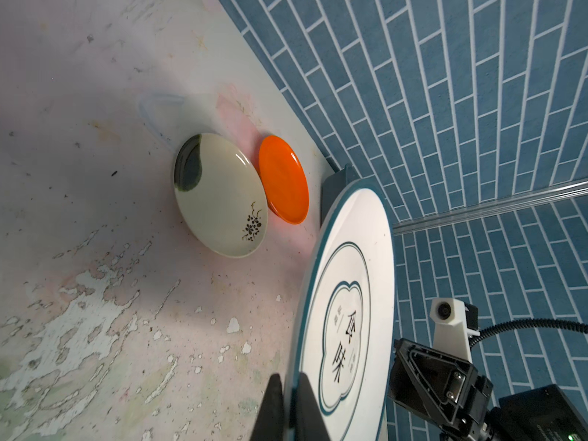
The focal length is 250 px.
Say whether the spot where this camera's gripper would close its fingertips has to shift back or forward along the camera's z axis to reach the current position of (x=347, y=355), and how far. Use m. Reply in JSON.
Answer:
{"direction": "forward", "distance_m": 0.070}

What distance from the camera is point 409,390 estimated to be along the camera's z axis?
10.40 inches

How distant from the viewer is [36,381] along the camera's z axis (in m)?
0.152

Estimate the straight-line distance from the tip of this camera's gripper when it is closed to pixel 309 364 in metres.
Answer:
0.024

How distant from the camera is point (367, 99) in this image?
0.579m

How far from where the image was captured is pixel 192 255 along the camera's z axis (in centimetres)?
27.3

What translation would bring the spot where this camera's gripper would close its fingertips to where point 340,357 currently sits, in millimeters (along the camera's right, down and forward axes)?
(32, 22, 60)

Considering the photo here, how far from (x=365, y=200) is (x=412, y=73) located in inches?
19.44

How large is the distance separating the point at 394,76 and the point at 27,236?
1.994 feet

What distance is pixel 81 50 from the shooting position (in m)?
0.232

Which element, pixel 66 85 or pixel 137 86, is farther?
pixel 137 86

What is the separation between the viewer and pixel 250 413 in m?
0.287

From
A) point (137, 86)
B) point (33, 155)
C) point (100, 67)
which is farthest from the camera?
point (137, 86)

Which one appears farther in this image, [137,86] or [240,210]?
[240,210]

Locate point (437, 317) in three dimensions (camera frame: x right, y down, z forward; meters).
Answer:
(0.177, 0.112, 0.301)

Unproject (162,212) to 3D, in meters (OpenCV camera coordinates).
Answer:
(-0.138, -0.006, 0.257)

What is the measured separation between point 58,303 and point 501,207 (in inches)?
41.45

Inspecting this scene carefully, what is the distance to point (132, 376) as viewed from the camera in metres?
0.197

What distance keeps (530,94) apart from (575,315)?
0.510m

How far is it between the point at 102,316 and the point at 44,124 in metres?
0.149

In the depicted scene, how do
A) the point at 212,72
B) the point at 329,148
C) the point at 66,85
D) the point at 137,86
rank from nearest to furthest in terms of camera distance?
1. the point at 66,85
2. the point at 137,86
3. the point at 212,72
4. the point at 329,148

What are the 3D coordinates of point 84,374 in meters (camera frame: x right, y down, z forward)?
(-0.158, 0.108, 0.173)

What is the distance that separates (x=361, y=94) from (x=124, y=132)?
48.3 cm

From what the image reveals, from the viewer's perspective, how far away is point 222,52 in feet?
1.340

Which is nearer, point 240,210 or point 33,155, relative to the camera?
point 33,155

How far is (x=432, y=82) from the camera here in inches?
21.27

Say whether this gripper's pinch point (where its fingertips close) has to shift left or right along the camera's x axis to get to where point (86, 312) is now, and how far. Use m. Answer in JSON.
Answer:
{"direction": "left", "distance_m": 0.159}
